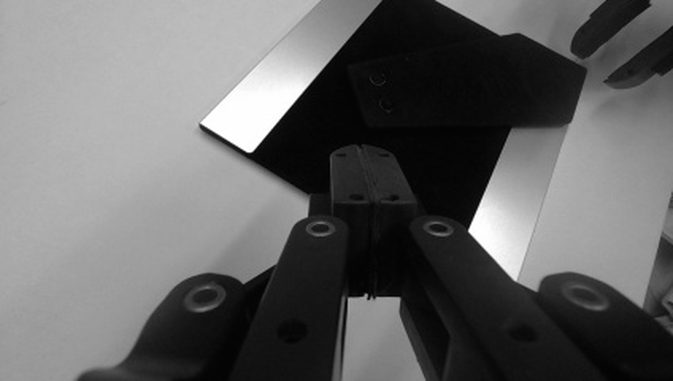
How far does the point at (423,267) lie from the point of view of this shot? 7.0 cm
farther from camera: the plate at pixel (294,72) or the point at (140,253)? The plate at pixel (294,72)
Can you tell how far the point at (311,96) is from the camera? 18.0 cm
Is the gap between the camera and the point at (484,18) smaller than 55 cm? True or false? True
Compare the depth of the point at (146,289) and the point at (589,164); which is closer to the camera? The point at (146,289)
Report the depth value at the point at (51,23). 17.3 cm
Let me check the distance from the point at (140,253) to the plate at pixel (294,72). 11.5 cm
